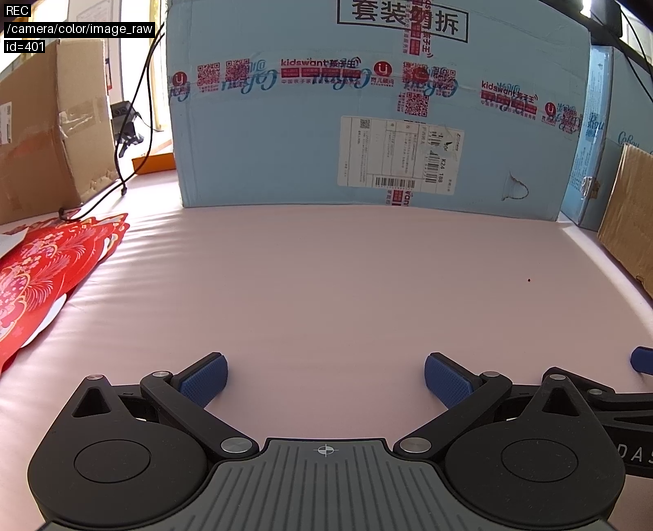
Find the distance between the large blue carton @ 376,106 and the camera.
10.2 inches

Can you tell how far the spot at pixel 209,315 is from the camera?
7.3 inches

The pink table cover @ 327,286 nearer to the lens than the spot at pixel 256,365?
Nope

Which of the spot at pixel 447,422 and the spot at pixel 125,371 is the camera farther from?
The spot at pixel 125,371

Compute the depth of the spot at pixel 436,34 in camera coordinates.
8.2 inches

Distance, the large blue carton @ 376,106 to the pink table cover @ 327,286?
7.4 inches

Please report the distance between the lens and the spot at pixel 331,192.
12.4 inches

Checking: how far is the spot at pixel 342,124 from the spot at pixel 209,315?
8.5 inches

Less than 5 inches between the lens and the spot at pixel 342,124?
Nope

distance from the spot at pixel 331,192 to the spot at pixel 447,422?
11.1 inches

